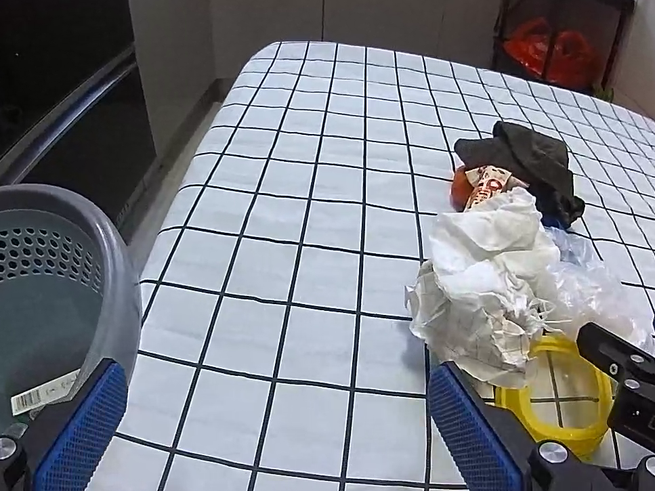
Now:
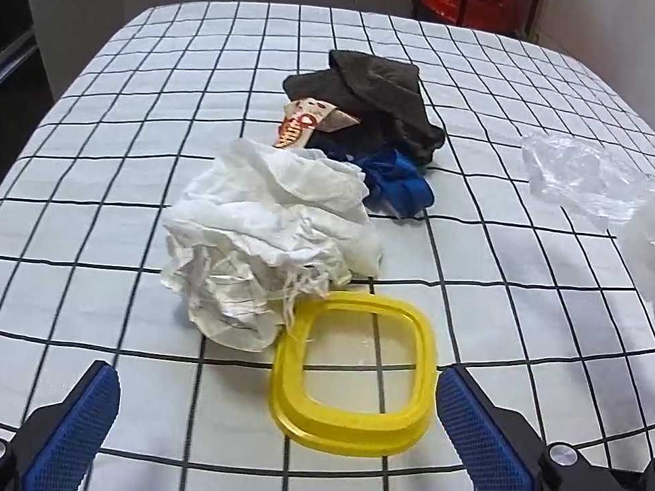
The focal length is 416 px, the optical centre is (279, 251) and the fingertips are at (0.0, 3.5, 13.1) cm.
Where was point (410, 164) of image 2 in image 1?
[562, 231]
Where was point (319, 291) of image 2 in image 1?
[535, 338]
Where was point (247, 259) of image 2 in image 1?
[506, 316]
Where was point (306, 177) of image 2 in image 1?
[535, 246]
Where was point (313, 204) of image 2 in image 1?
[519, 265]
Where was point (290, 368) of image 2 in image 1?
[524, 403]
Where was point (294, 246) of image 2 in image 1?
[520, 302]
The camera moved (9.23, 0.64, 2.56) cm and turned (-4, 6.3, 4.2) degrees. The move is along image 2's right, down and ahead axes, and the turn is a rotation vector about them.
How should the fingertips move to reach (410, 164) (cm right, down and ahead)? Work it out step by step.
Match in image 1: (562, 231)
Lens distortion: too large to triangulate
Estimated depth ≈ 22.6 cm
Right of the camera ≈ 7.5 cm
Down from the camera ≈ -5.0 cm
From the fingertips = (right, down, depth) - fingertips = (7.5, -5.0, 22.6) - (0.0, 3.5, 13.1) = (7.5, -8.5, 9.5) cm
Would the fingertips close on that exact spot? no
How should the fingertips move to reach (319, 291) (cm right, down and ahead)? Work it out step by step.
Match in image 1: (535, 338)
Lens distortion: too large to triangulate
Estimated depth ≈ 16.1 cm
Right of the camera = (x - centre x) * depth / focal length = (319 - 279) * 16.1 / 416 = 1.5 cm
Down from the camera = (y - centre y) * depth / focal length = (291 - 251) * 16.1 / 416 = 1.5 cm
From the fingertips = (right, down, depth) - fingertips = (1.5, 1.5, 16.1) - (0.0, 3.5, 13.1) = (1.5, -2.0, 3.0) cm
Would the fingertips close on that exact spot? no
